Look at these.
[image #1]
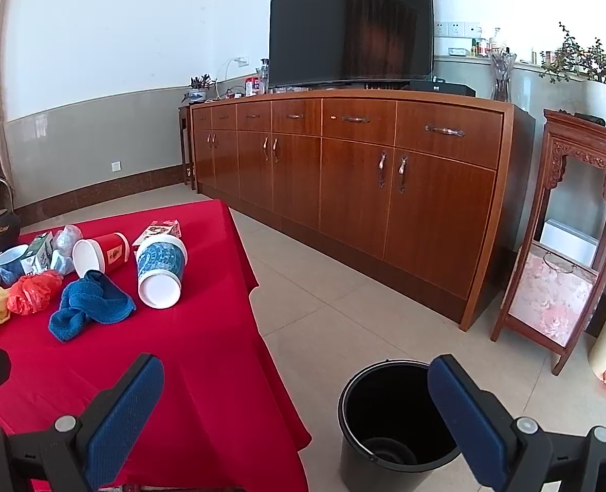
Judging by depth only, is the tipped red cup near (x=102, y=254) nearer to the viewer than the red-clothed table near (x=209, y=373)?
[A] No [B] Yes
A
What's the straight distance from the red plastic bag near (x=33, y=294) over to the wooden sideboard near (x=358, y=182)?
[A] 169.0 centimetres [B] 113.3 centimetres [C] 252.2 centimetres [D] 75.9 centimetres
B
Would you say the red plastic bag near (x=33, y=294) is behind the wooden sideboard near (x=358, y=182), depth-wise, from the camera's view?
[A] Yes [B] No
B
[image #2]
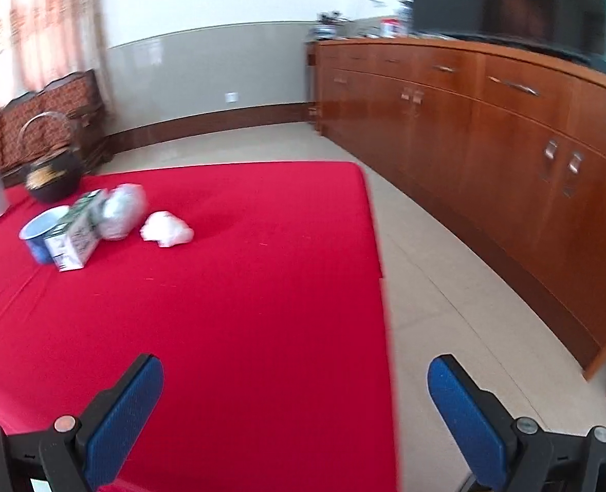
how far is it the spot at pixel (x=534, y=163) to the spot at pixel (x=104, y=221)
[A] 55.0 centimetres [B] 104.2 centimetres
B
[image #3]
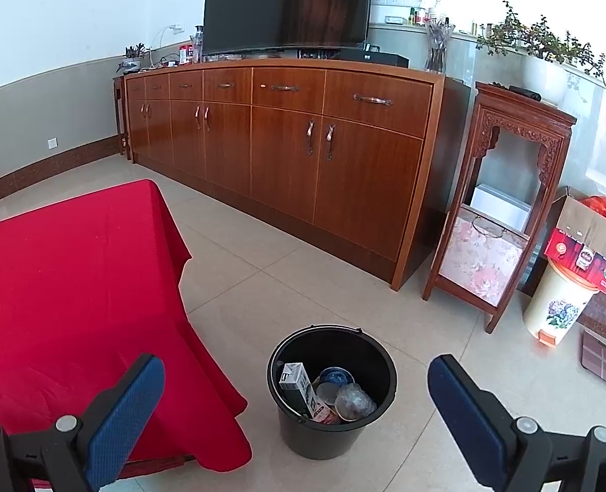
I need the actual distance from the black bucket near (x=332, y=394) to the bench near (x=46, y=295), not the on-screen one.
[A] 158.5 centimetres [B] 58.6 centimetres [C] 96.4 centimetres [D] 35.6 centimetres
B
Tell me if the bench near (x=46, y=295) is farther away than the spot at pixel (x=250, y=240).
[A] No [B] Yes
A
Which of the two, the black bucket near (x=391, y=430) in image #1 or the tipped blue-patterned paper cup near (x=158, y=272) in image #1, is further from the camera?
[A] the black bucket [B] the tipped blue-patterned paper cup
A
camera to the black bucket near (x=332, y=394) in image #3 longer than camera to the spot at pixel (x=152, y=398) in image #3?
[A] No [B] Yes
B
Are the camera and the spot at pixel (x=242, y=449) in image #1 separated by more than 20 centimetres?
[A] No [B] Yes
B
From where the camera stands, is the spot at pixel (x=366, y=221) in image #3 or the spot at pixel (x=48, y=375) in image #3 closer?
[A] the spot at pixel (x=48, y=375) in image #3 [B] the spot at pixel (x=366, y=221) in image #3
A
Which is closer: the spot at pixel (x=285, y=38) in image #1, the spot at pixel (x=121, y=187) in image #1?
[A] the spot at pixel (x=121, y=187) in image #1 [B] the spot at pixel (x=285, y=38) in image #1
B
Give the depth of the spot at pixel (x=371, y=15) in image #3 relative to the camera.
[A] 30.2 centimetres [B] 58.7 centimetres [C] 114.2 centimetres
C
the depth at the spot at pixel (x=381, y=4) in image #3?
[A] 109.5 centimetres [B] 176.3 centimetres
A
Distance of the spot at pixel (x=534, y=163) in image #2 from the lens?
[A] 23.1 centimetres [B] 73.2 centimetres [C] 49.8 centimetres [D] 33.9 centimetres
B
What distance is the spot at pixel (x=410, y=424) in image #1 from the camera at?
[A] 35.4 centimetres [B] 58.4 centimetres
B
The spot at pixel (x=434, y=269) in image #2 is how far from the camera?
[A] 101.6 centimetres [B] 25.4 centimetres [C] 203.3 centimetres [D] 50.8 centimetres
A
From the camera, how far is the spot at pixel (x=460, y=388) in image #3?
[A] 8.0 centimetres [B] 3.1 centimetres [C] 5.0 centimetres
A
